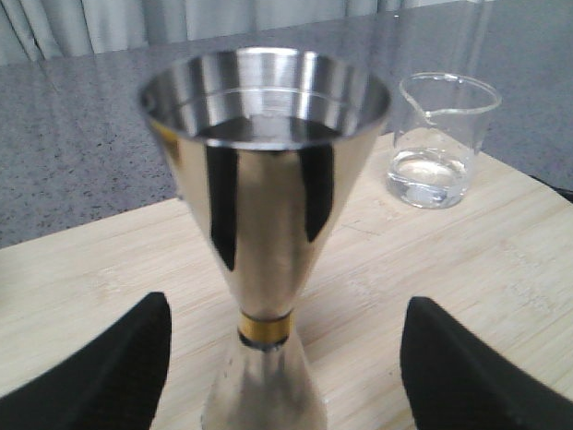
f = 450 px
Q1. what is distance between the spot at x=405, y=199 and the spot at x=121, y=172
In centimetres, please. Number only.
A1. 18.6

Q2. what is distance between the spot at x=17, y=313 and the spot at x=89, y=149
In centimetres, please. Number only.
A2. 16.9

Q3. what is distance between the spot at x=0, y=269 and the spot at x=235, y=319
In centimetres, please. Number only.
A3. 10.8

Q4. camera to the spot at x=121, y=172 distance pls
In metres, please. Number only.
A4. 0.306

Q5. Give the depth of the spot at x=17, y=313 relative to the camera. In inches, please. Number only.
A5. 7.3

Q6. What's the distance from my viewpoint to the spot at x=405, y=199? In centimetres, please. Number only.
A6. 25.7

